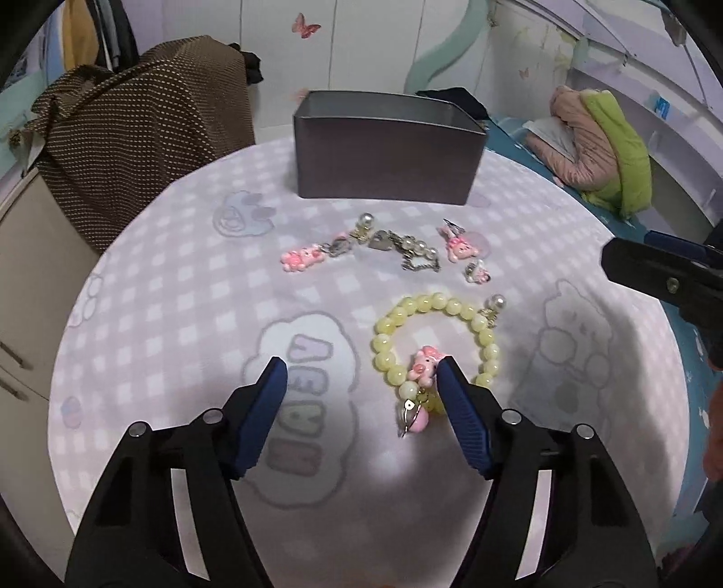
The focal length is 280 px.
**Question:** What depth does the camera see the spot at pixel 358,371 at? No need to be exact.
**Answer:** 13 cm.

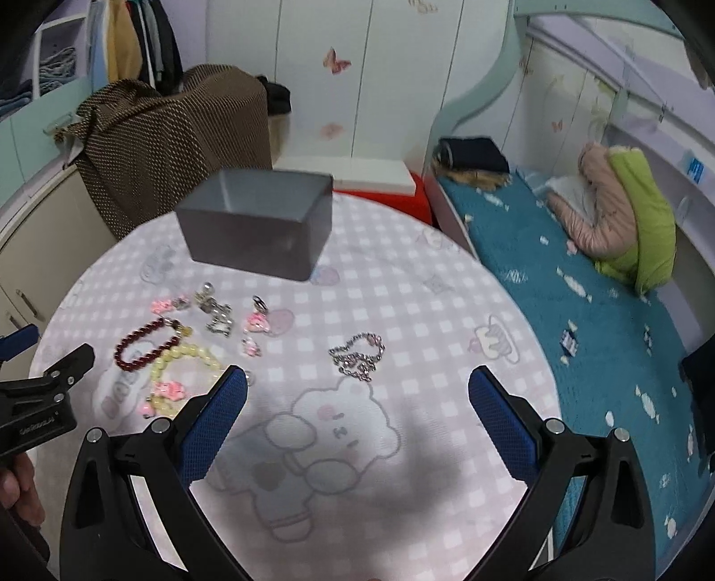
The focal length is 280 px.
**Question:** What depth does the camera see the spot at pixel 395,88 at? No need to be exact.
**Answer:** 101 cm.

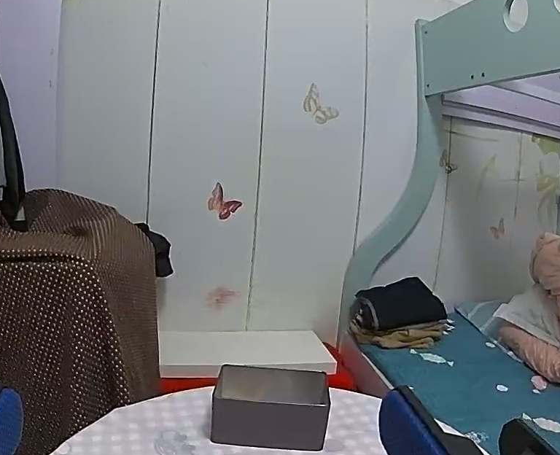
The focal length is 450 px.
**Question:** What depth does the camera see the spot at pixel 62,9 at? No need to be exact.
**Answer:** 137 cm.

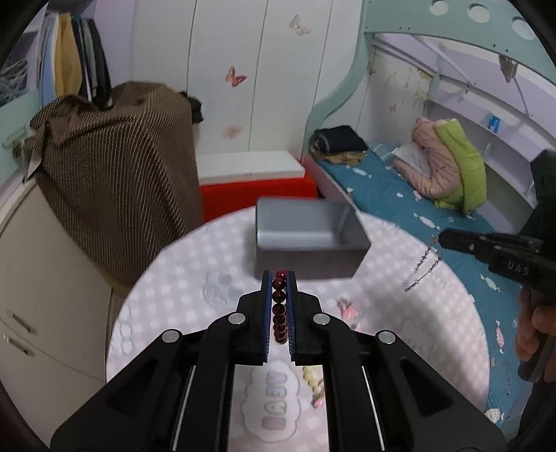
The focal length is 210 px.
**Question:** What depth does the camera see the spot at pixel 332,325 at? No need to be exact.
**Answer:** 7 cm.

